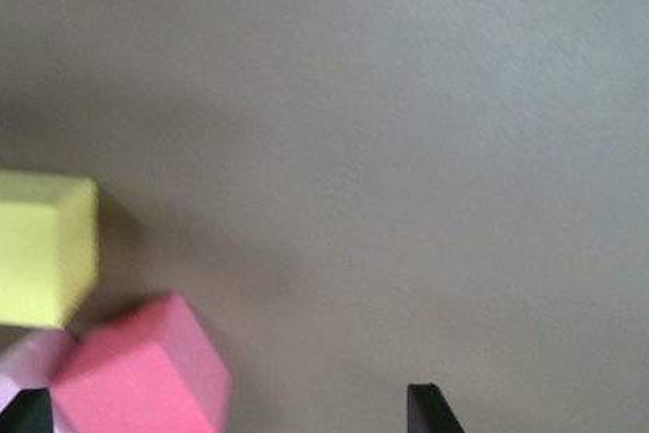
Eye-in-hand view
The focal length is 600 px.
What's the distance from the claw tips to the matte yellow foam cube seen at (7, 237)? 6.1 inches.
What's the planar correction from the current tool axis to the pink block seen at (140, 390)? Left: 2.0 inches and down: 2.3 inches.
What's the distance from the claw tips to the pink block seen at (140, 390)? 5.5 inches.
